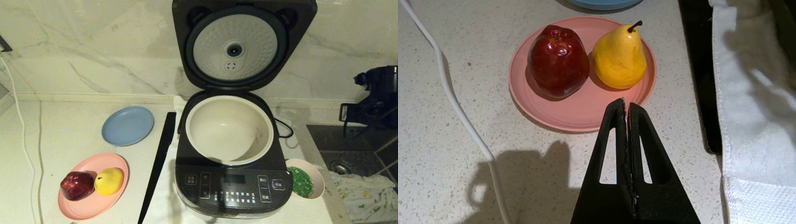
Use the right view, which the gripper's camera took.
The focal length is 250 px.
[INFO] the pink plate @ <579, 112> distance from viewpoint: 32 cm.
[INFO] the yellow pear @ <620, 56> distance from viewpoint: 29 cm.
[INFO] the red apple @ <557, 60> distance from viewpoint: 27 cm.
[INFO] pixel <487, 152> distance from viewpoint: 29 cm.
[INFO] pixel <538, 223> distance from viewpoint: 25 cm.
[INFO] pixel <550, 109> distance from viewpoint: 32 cm.
